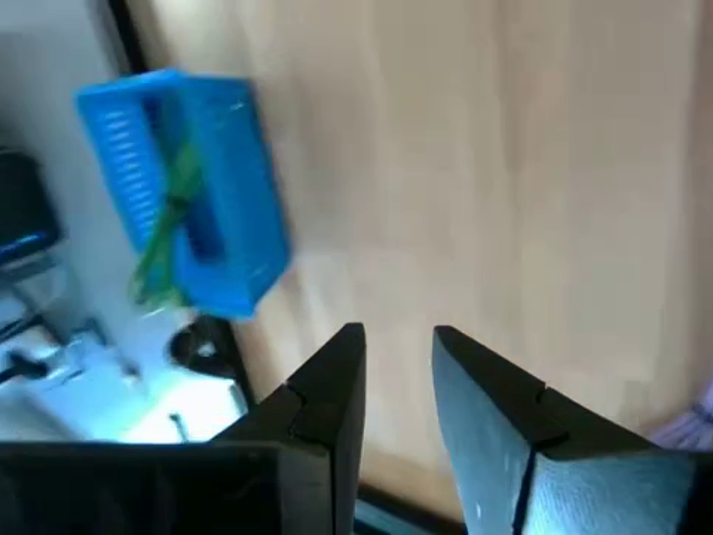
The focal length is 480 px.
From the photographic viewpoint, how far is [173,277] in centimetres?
33.9

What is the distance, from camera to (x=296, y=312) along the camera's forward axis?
375mm

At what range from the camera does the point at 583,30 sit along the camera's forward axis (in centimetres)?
19.2

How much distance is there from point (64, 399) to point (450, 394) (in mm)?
4149

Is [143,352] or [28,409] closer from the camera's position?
[143,352]

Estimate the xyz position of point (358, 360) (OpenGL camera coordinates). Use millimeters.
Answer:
(0, -17, -86)

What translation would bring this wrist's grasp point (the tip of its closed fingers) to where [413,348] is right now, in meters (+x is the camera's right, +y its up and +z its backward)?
(0.028, -0.034, -0.213)

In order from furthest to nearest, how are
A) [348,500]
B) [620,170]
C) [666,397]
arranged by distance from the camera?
[666,397]
[620,170]
[348,500]

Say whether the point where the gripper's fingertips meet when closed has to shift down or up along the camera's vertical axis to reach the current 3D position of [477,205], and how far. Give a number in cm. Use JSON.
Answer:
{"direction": "up", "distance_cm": 5.2}

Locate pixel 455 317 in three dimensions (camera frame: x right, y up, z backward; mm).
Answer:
(60, -30, -292)

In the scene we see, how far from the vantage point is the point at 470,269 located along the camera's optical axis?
0.271m

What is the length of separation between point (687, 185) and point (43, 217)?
9.188ft

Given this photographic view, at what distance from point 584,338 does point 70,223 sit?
2.679 metres

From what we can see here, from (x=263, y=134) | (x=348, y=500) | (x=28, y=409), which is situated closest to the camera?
(x=348, y=500)

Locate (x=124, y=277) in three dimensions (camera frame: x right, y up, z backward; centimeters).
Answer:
(-113.9, -4.7, -235.1)

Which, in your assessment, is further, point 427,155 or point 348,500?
point 427,155

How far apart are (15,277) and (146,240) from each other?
8.830 ft

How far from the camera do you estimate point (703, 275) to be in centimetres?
20.6

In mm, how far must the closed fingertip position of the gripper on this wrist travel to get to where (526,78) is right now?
159

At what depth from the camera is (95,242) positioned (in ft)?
7.750

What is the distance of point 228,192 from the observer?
0.282m

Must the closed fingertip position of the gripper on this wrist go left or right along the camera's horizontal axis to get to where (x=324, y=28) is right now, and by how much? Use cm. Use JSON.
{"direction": "left", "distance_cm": 2.8}

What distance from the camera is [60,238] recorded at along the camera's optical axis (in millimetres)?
2509

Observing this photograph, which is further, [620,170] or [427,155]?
[427,155]

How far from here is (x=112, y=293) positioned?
8.227 ft

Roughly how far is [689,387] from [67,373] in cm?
364.2
